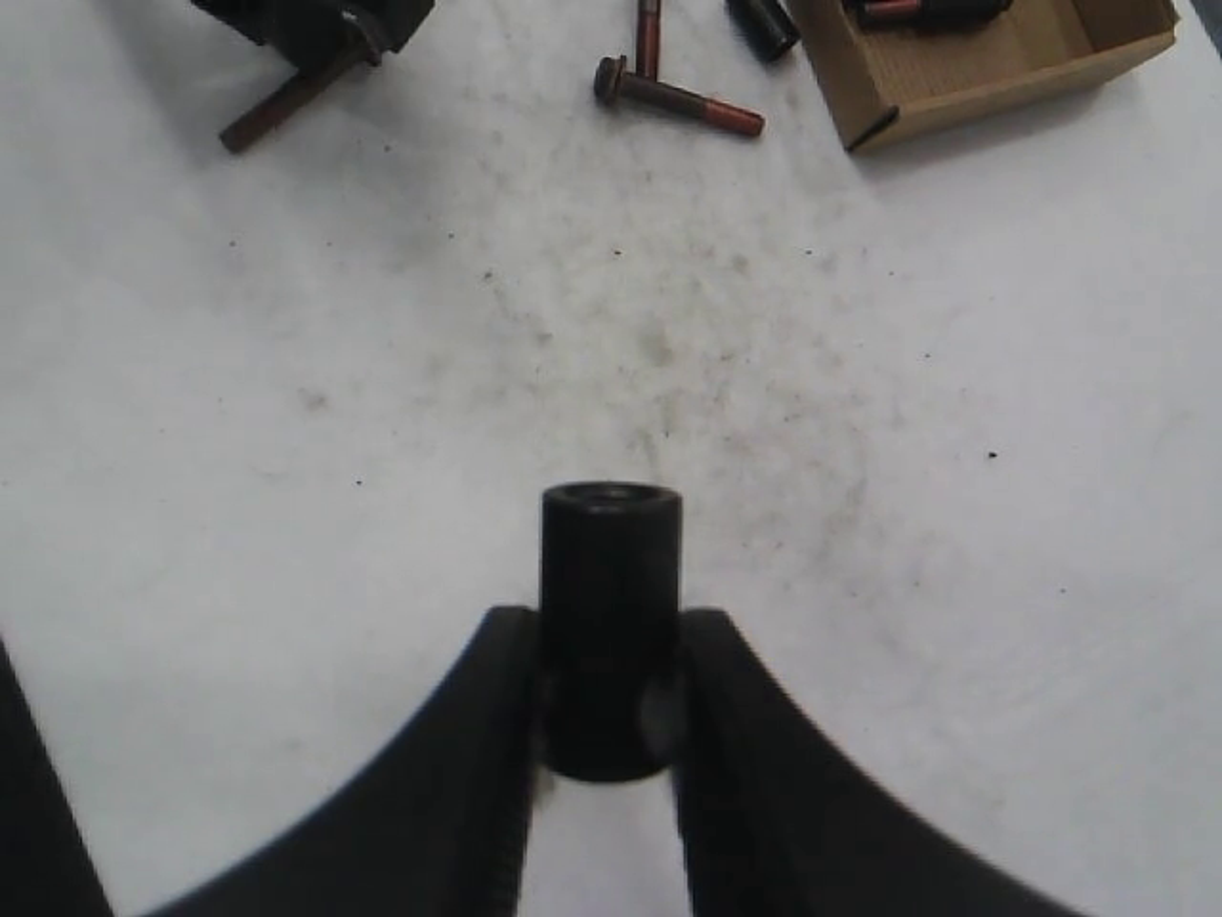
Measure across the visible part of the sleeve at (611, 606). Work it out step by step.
Physical span: about 3.6 cm
Opposite edges: (611, 482), (611, 782)
Span in the image = 782 - 482 = 300 px
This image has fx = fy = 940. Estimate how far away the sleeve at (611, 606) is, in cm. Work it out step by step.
Distance from the camera = focal length * physical span / span in the image = 940 * 3.6 / 300 = 11.3 cm
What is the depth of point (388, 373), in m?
0.35
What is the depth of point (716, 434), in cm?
37.9
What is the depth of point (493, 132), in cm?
38.0
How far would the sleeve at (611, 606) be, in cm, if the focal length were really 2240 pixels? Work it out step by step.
Distance from the camera = focal length * physical span / span in the image = 2240 * 3.6 / 300 = 26.9 cm
